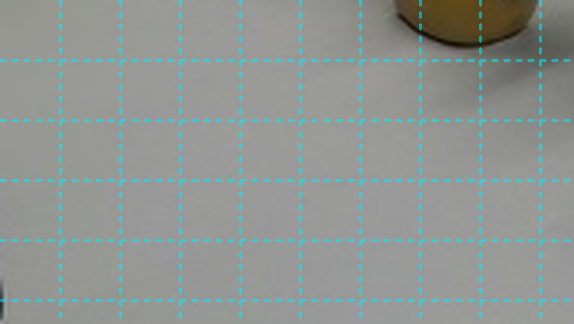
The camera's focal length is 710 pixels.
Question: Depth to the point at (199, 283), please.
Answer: 233 mm

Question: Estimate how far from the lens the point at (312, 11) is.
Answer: 411 mm

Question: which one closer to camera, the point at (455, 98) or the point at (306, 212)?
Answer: The point at (306, 212)

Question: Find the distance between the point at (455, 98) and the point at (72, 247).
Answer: 198 mm

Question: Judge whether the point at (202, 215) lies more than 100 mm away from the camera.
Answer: Yep

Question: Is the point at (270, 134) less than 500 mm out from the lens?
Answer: Yep

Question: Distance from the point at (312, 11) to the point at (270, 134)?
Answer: 132 mm

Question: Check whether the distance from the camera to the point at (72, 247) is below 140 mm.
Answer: Nope

